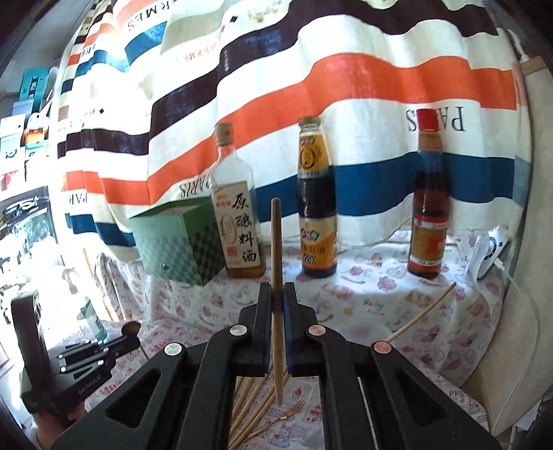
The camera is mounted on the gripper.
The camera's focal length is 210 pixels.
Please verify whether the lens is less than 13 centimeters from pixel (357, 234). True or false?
false
